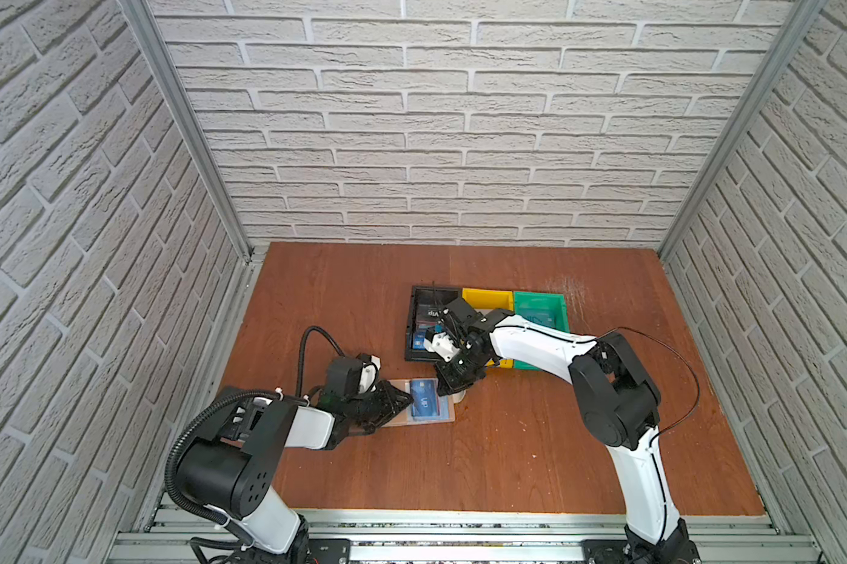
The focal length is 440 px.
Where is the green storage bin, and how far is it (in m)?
(546, 308), 1.186 m
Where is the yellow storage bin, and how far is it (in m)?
(498, 299), 1.043 m
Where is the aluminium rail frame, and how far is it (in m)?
(188, 549), 0.690 m
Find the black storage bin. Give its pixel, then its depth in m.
(426, 304), 1.096 m
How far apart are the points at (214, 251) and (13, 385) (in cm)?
59.6
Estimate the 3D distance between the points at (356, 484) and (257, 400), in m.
0.383
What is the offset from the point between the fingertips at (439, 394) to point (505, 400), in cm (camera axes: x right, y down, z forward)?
14.6, 1.6, 0.7
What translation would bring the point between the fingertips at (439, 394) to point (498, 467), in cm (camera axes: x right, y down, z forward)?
11.7, 12.5, -9.0
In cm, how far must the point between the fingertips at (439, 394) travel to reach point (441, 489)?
19.6
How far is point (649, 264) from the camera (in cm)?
124.1
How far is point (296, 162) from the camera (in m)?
1.066
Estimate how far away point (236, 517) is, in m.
0.517
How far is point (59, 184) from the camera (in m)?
0.638
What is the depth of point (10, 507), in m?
0.572
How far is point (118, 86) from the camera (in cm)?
77.0
